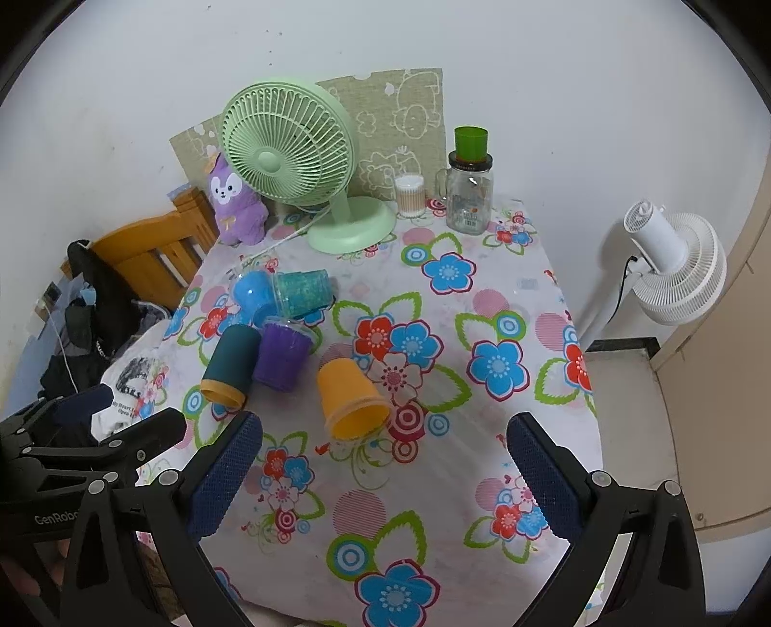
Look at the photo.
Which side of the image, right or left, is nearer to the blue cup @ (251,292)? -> left
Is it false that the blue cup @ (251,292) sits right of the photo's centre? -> yes
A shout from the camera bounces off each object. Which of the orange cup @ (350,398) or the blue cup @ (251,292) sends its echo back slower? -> the blue cup
